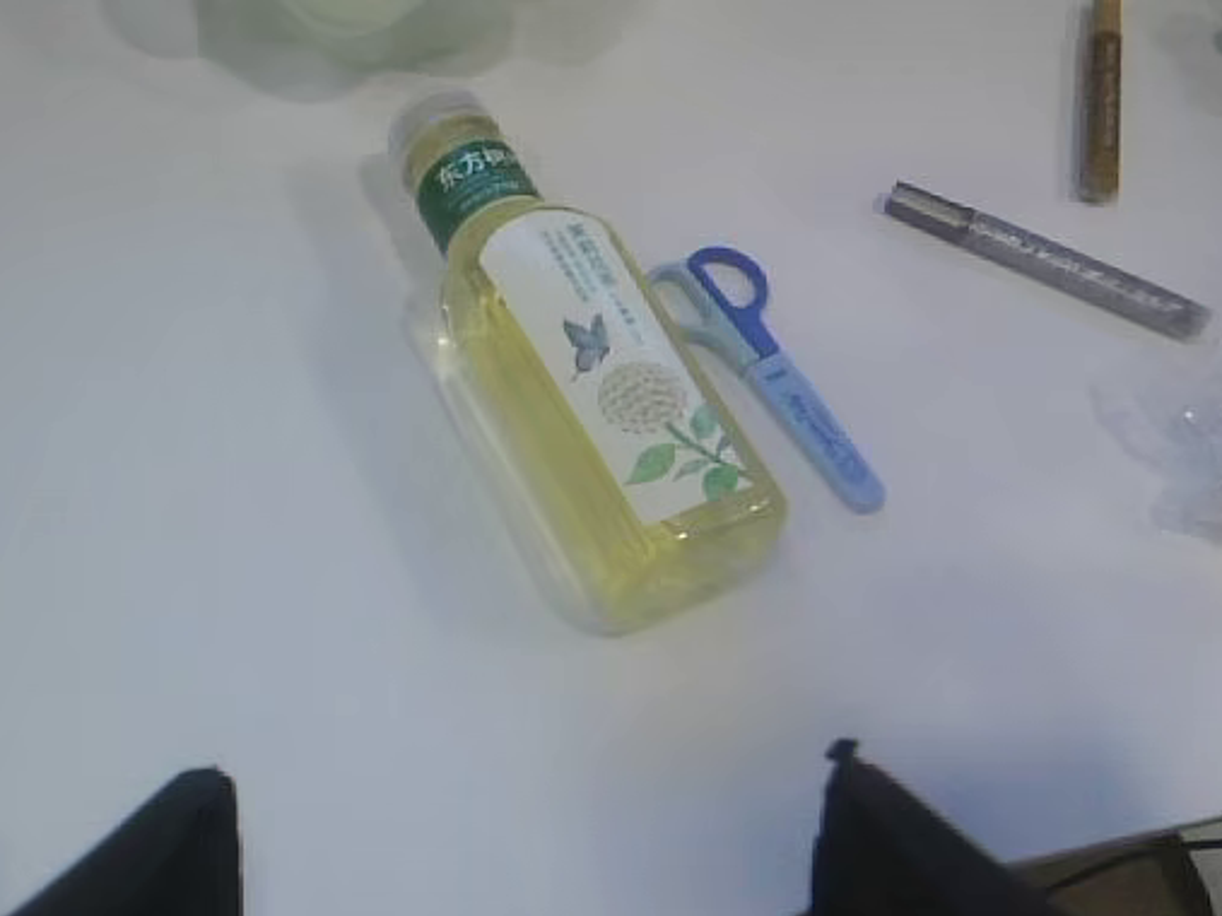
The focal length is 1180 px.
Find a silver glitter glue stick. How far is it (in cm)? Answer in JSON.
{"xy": [1049, 263], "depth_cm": 46.9}
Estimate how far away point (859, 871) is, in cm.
10.6
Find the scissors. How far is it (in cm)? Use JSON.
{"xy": [729, 326], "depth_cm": 44.6}
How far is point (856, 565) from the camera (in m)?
0.411
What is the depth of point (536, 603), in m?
0.395
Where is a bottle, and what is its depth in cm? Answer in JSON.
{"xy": [637, 480], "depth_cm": 34.8}
